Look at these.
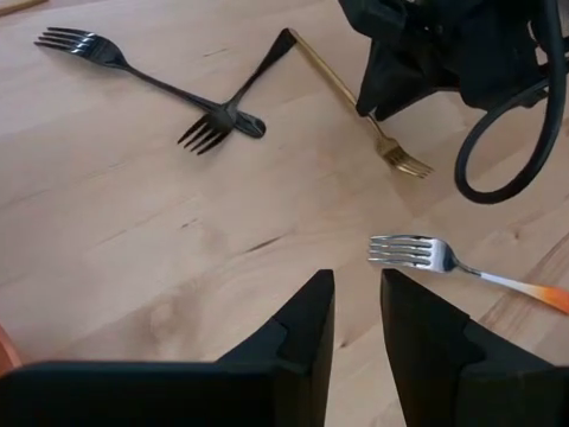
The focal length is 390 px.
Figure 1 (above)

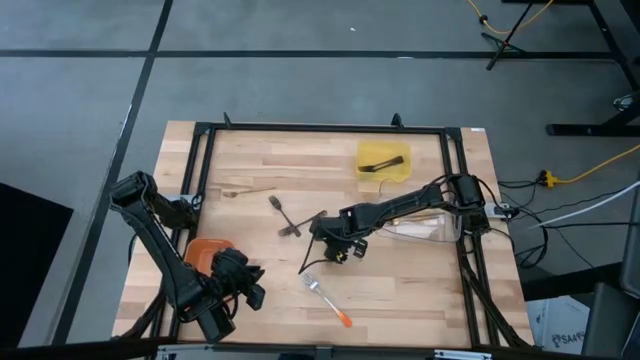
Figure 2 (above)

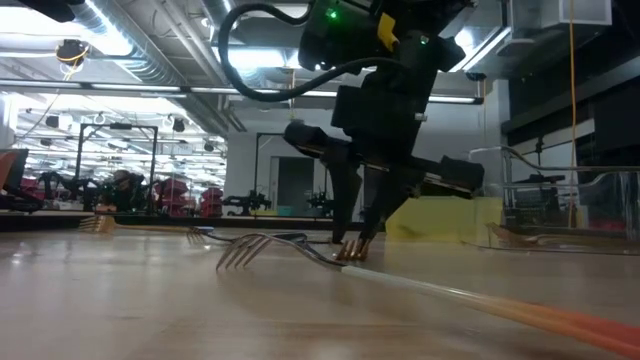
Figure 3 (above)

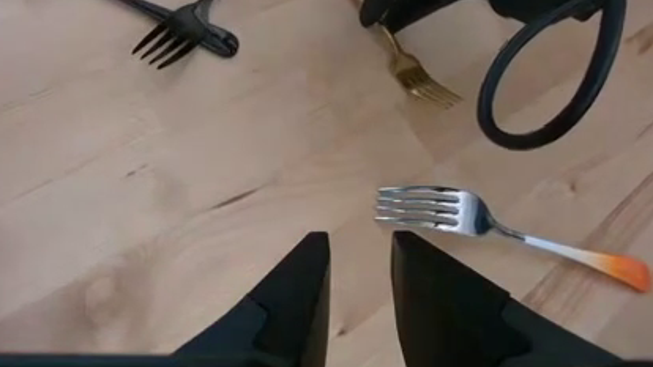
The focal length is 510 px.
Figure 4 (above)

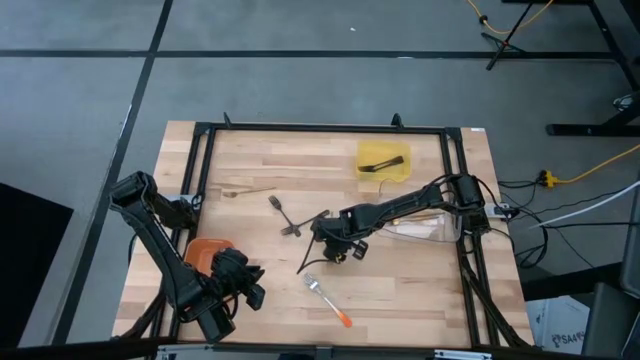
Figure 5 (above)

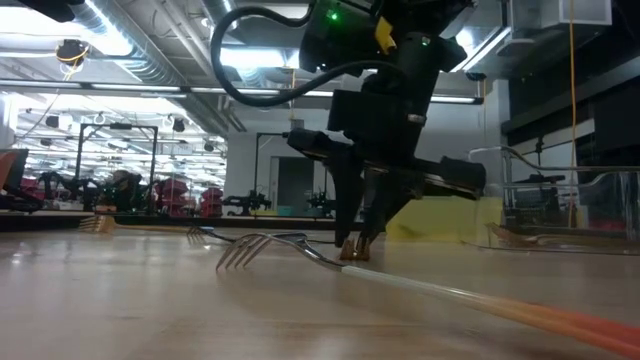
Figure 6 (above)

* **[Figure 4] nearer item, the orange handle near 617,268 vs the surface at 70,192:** The surface at 70,192.
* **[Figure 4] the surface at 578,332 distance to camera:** 31.9 cm.
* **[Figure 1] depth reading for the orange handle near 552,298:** 30.4 cm.
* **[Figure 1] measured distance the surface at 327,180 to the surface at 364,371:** 14.5 cm.
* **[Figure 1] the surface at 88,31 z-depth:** 31.0 cm.
